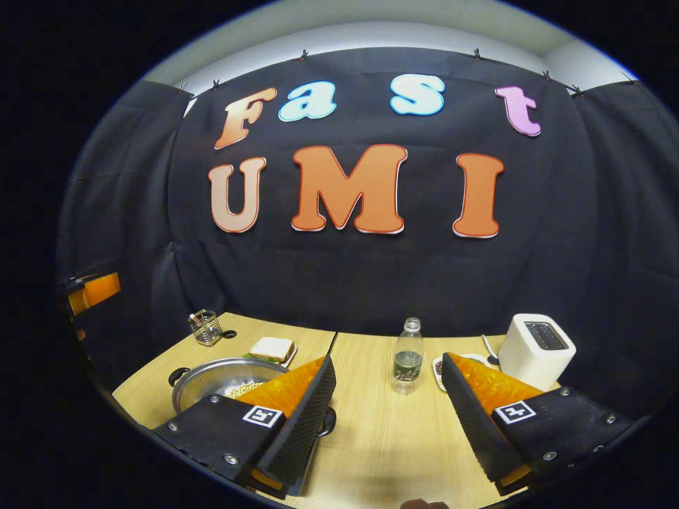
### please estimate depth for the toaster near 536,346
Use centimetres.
28.2 cm from the camera.

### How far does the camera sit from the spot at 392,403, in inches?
The spot at 392,403 sits about 14.9 in away.

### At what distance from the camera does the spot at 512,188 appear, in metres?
I'd estimate 0.553 m.

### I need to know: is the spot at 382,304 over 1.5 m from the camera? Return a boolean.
False

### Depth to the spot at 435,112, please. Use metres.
Approximately 0.547 m.

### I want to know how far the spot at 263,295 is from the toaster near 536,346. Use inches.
Approximately 34.1 in.

